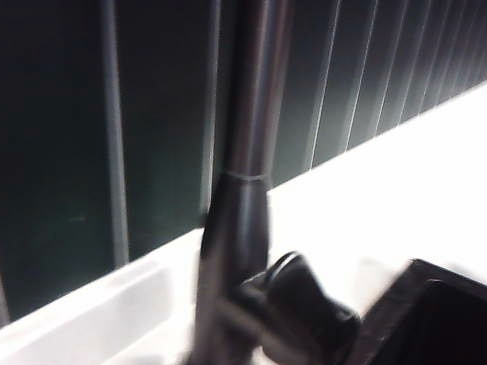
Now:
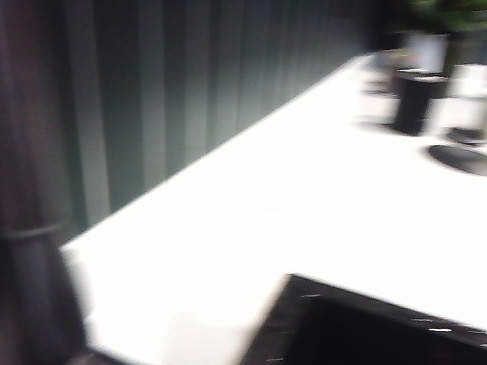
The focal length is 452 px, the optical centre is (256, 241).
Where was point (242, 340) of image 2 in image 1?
[364, 304]
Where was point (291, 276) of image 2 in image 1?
[415, 261]
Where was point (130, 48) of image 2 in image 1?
[308, 51]
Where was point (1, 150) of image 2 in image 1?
[247, 123]
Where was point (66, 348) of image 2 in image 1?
[253, 263]
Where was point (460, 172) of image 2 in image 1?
out of view
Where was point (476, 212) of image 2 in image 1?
out of view
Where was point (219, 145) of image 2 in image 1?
[364, 138]
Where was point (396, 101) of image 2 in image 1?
out of view
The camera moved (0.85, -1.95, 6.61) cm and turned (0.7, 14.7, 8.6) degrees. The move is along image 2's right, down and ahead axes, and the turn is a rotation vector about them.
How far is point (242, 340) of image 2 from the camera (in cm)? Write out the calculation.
Match in image 1: (364, 304)
Lens distortion: small
Without the rotation = (364, 304) rotated by (-0.7, -14.7, -8.6) degrees = (255, 300)
Disparity in y = 300 - 340 = -40 px
Pixels from centre = 300 - 241 = 59 px
Depth = (focal length · move down - pixels from centre · move ahead) / disparity = (452 · (-1.95) - 59 · 6.61) / (-40) = (-881.4 - 389.99) / (-40) = -1271.39 / (-40) = 31.8 cm
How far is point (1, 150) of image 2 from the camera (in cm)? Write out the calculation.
Match in image 1: (247, 123)
Lens distortion: small
Without the rotation = (247, 123) rotated by (-0.7, -14.7, -8.6) degrees = (110, 136)
Disparity in x = 110 - 1 = 109 px
Pixels from centre = 110 - 256 = -146 px
Depth = (focal length · move right - pixels from centre · move ahead) / disparity = (452 · 0.85 - (-146) · 6.61) / 109 = (384.2 - (-965.06)) / 109 = 1349.26 / 109 = 12.4 cm
